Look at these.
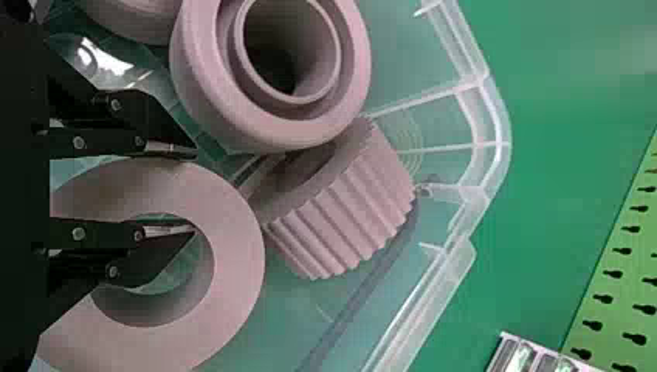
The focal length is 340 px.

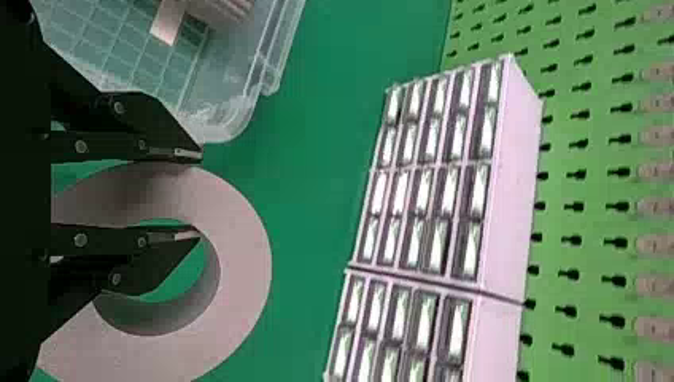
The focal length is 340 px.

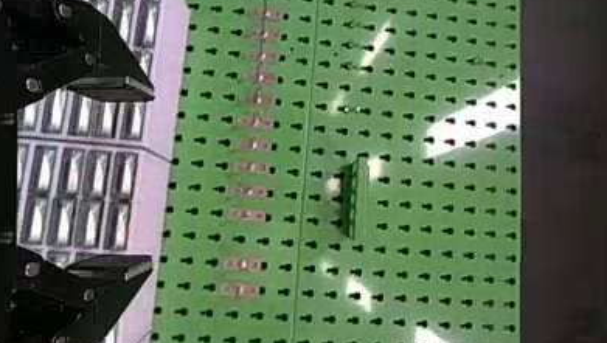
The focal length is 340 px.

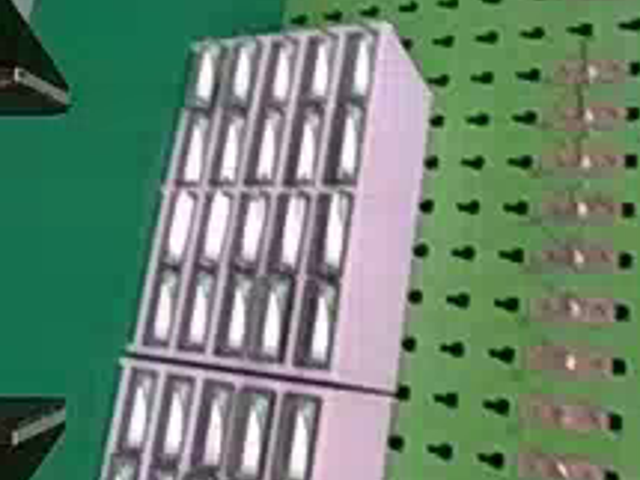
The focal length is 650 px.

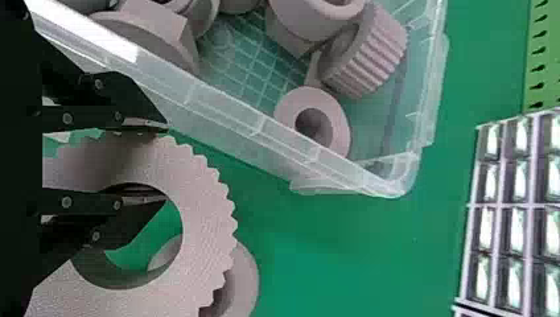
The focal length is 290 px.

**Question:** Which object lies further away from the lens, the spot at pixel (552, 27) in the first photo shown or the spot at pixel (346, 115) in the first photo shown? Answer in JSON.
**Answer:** {"estimate": "spot at pixel (552, 27) in the first photo shown"}

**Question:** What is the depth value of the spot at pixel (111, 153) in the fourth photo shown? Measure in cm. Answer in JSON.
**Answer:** {"estimate_cm": 60.1}

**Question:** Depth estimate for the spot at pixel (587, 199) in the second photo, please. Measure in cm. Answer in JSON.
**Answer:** {"estimate_cm": 49.0}

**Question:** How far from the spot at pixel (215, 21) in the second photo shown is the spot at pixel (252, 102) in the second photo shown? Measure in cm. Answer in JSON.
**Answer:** {"estimate_cm": 13.4}

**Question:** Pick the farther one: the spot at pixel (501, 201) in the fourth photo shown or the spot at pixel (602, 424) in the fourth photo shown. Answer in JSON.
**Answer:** {"estimate": "spot at pixel (501, 201) in the fourth photo shown"}

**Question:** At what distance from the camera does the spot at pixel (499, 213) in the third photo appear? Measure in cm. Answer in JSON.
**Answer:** {"estimate_cm": 75.1}

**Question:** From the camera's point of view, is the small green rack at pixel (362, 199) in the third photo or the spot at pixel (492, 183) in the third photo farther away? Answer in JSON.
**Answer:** {"estimate": "spot at pixel (492, 183) in the third photo"}

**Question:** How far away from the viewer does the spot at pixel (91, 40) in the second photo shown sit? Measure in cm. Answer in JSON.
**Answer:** {"estimate_cm": 32.7}

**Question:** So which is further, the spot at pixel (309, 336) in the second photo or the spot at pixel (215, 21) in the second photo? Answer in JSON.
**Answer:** {"estimate": "spot at pixel (309, 336) in the second photo"}

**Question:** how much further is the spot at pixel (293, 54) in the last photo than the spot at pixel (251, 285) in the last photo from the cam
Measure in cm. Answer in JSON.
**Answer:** {"estimate_cm": 10.1}

